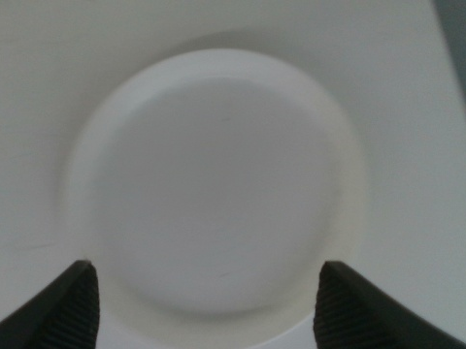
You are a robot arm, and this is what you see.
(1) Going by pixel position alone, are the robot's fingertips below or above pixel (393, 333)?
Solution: above
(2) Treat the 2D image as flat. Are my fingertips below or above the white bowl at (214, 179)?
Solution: below
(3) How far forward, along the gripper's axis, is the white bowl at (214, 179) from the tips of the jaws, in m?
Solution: 0.173 meters
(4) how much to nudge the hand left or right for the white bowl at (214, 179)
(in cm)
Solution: 1.2 centimeters to the right
